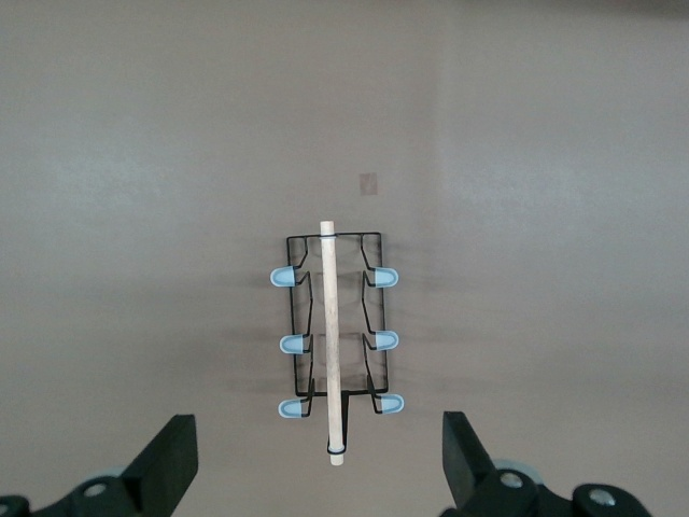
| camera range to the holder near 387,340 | 44.7 cm |
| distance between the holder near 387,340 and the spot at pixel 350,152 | 27.2 cm |
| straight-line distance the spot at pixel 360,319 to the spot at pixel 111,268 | 36.3 cm |
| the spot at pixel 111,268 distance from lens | 59.3 cm |
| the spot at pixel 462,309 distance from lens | 59.1 cm |
